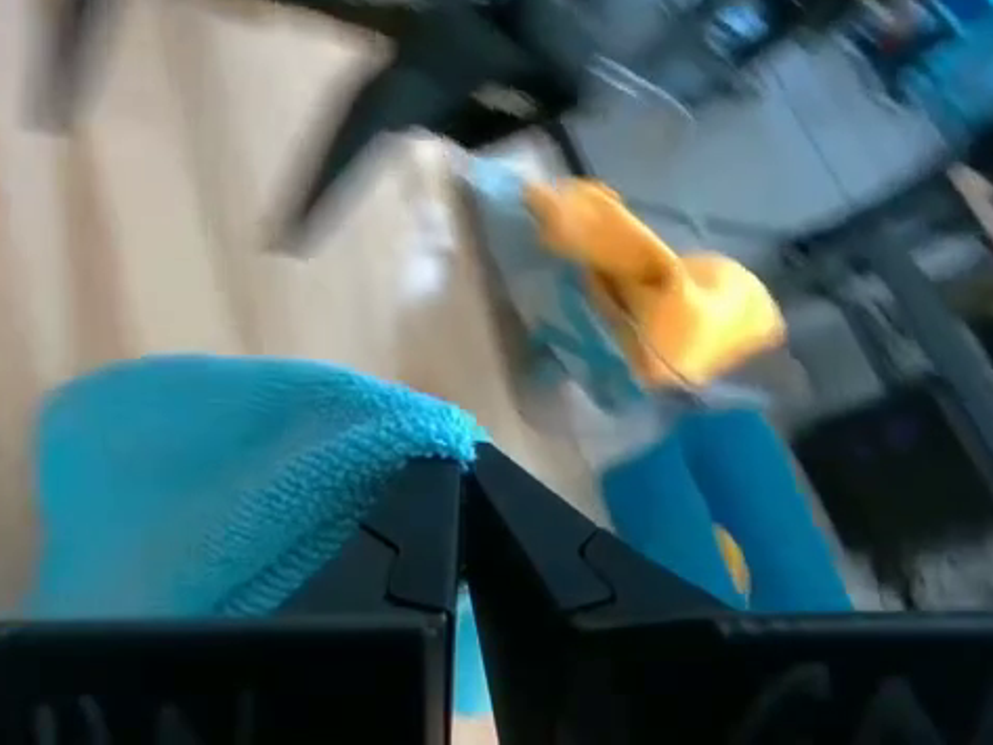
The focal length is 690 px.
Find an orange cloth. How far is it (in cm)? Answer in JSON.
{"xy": [687, 305], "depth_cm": 38.2}
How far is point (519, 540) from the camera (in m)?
0.072
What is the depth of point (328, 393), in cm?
11.3
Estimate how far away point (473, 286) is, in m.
0.458
